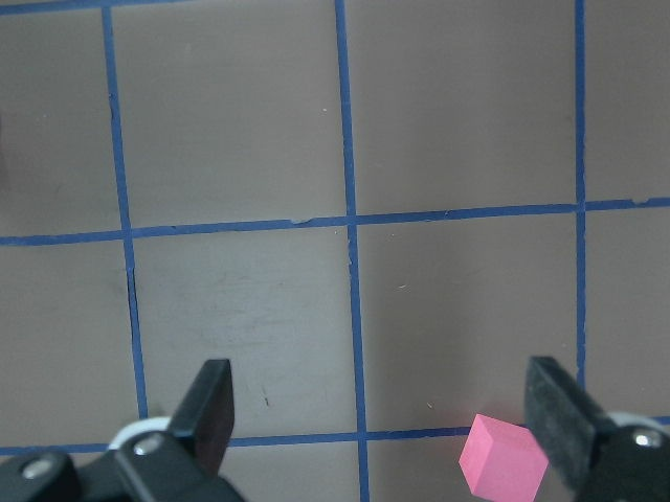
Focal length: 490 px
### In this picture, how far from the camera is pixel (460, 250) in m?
0.512 m

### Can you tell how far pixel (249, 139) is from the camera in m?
0.503 m

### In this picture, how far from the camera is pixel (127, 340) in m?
0.524 m

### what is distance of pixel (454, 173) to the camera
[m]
0.505 m

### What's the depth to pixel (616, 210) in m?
0.507 m

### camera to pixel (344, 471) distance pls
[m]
0.536 m

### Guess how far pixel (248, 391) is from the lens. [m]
0.529 m

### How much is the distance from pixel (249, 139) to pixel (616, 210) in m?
0.386 m

